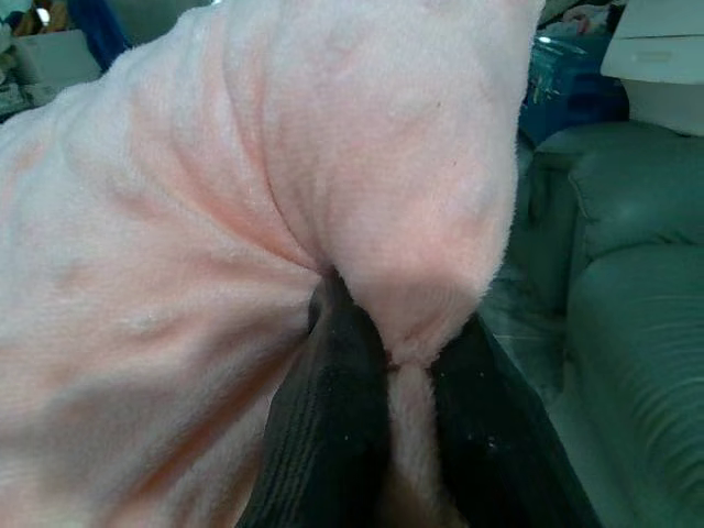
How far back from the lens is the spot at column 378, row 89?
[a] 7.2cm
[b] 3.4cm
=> a
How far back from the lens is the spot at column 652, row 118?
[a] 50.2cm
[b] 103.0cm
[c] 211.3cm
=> b
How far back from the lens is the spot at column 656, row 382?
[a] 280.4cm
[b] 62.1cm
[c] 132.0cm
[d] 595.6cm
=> b
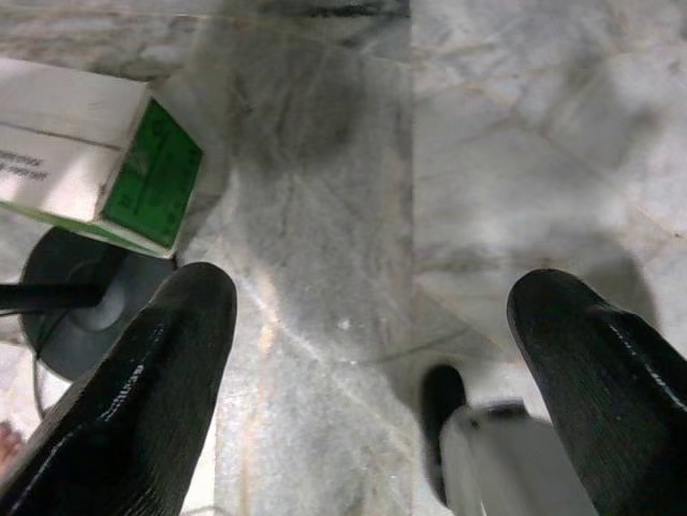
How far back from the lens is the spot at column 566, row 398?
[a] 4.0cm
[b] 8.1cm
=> b
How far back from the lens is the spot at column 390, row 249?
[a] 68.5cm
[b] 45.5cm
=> a
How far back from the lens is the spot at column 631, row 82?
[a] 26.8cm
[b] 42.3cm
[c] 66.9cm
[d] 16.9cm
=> c
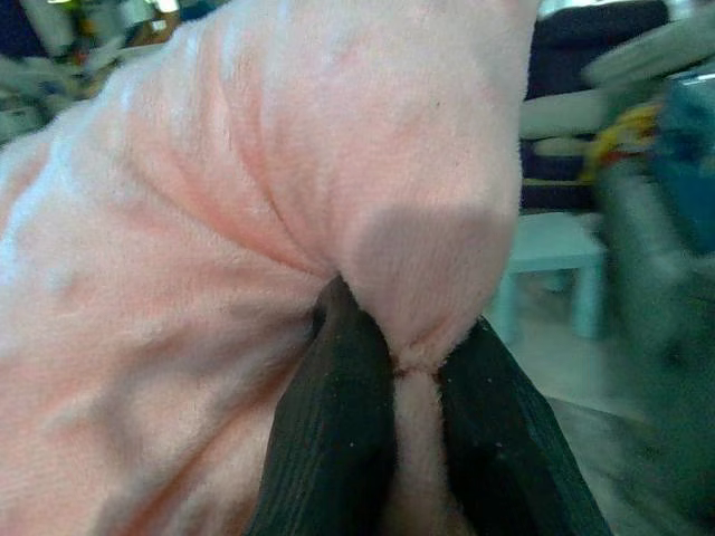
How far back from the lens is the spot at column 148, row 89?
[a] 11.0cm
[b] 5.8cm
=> a
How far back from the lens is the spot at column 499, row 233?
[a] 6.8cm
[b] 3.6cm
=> a
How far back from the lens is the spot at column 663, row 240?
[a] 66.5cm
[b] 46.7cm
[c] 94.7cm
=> c
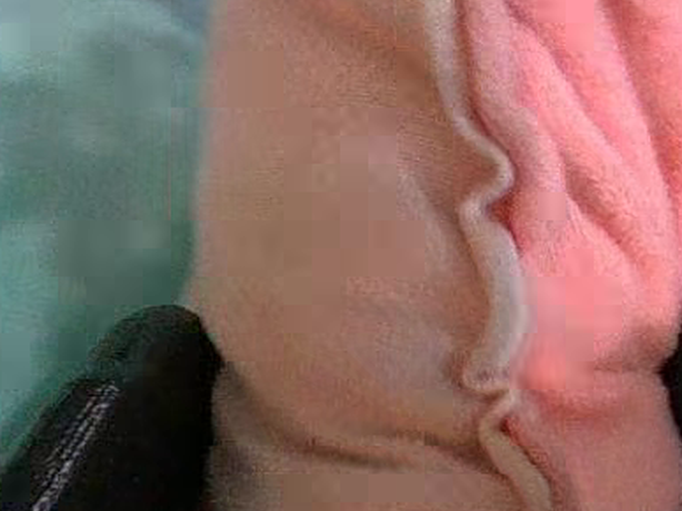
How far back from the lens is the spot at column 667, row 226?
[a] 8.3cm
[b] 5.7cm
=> a
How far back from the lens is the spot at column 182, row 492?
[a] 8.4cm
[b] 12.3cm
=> a
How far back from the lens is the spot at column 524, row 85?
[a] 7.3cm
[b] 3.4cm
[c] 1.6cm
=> a
